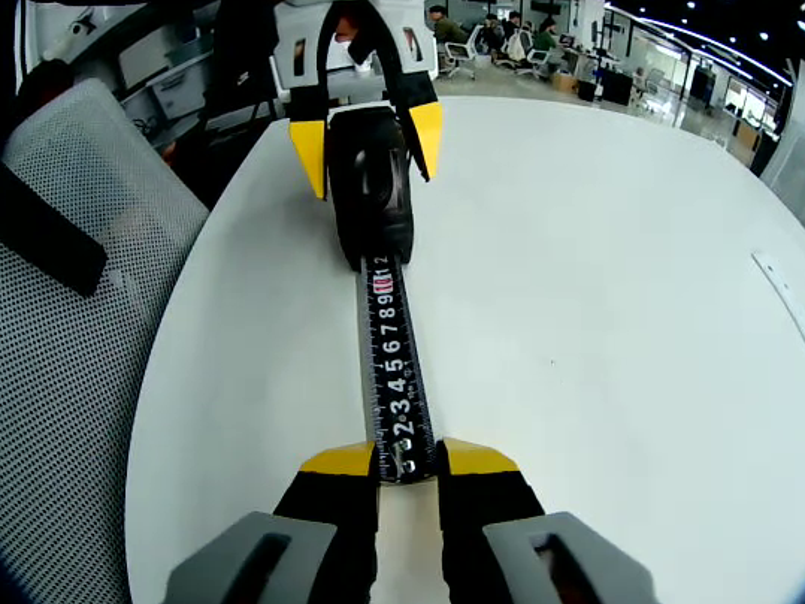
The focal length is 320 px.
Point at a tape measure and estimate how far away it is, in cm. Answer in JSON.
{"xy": [396, 389], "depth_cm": 12.7}
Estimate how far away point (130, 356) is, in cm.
16.4
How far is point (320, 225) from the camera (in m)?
0.232
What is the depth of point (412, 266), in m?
0.196
